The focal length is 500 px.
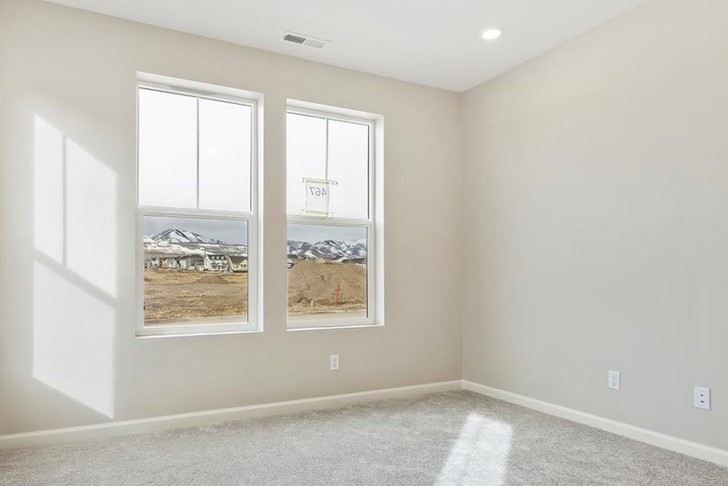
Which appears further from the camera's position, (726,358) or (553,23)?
(553,23)

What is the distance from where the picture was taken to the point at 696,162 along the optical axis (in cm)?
299

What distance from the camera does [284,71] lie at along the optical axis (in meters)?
3.82

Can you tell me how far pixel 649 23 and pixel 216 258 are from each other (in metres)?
3.17

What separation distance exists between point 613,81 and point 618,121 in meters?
0.27

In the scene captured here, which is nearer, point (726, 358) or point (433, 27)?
point (726, 358)

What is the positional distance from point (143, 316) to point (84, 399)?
62 cm

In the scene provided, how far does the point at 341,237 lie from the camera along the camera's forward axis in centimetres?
414

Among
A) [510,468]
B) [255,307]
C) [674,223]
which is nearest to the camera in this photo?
[510,468]

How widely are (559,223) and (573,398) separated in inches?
49.3

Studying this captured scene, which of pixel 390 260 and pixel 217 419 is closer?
pixel 217 419

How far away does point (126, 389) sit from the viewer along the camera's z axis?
3.01 meters

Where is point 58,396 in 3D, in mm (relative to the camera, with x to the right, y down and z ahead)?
(-1855, 928, 2816)

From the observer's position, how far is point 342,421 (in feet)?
11.1

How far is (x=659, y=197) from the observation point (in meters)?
3.15

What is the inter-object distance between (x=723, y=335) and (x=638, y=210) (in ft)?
2.85

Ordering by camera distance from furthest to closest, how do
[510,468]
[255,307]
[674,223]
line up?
1. [255,307]
2. [674,223]
3. [510,468]

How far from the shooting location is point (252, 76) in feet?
12.1

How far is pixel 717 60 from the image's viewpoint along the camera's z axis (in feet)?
9.63

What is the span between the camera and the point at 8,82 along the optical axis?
2841mm

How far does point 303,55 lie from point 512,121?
1.74 metres

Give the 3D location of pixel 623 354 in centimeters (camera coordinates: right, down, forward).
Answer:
(166, 73, 327)

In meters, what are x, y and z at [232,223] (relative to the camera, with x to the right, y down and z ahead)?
(-0.98, -0.14, 3.61)
